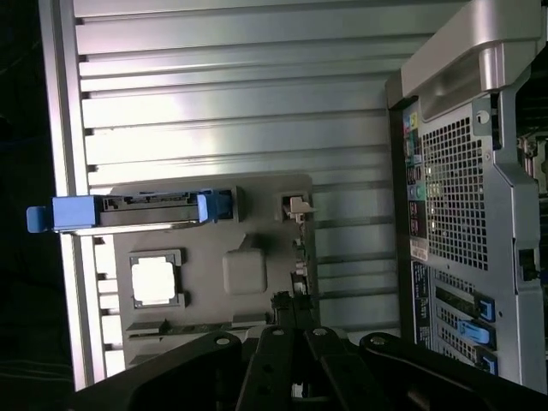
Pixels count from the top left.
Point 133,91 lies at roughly 36.7 cm from the camera.
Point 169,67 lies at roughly 36.5 cm from the camera.
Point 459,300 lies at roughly 30.5 cm from the camera.
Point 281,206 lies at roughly 32.7 cm from the camera.
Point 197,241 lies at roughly 36.6 cm from the camera.
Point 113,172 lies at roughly 37.0 cm from the camera.
